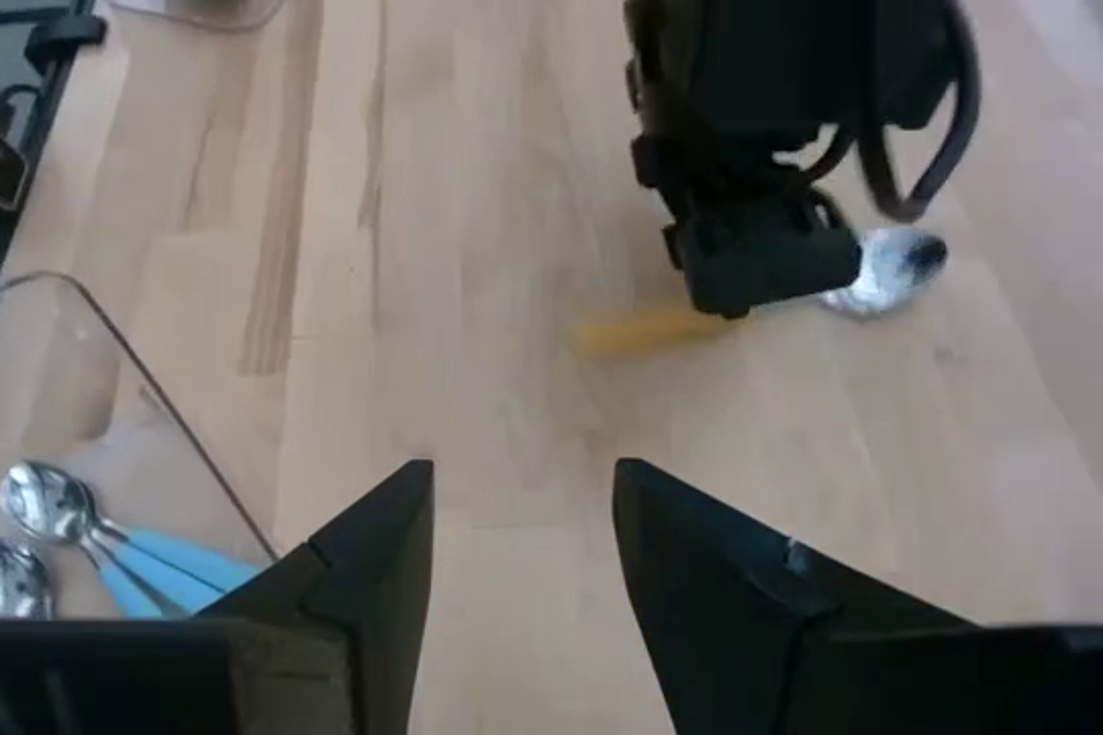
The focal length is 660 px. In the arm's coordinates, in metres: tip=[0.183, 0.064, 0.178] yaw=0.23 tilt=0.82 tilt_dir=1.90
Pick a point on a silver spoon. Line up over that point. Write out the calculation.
Silver spoon: at (3, 564)
Going straight down, the gripper lands at: (530, 613)
Error right in the image ≈ -0.242 m
Error up in the image ≈ 0.021 m
Image right, in the arm's axes = (cos(yaw), sin(yaw)) = (cos(0.23), sin(0.23)) = (0.974, 0.228)
Image up, in the arm's axes = (-sin(yaw), cos(yaw)) = (-0.228, 0.974)
Move = error right × image right + error up × image up = -0.242 × (0.974, 0.228) + 0.021 × (-0.228, 0.974) = (-0.240, -0.035) m
New position = tip + move = (0.183, 0.064) + (-0.240, -0.035) = (-0.057, 0.029) m
Length of the move = √((-0.240)² + (-0.035)²) = 0.243 m
Lined up before moving (within 0.02 m)? 0.243 ≥ 0.02, so no
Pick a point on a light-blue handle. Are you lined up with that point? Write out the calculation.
Light-blue handle: at (221, 568)
Going straight down, the gripper lands at: (530, 613)
Error right in the image ≈ -0.138 m
Error up in the image ≈ 0.019 m
Image right, in the arm's axes = (cos(yaw), sin(yaw)) = (cos(0.23), sin(0.23)) = (0.974, 0.228)
Image up, in the arm's axes = (-sin(yaw), cos(yaw)) = (-0.228, 0.974)
Move = error right × image right + error up × image up = -0.138 × (0.974, 0.228) + 0.019 × (-0.228, 0.974) = (-0.139, -0.013) m
New position = tip + move = (0.183, 0.064) + (-0.139, -0.013) = (0.044, 0.051) m
Length of the move = √((-0.139)² + (-0.013)²) = 0.140 m
Lined up (within 0.02 m)? 0.140 ≥ 0.02, so no
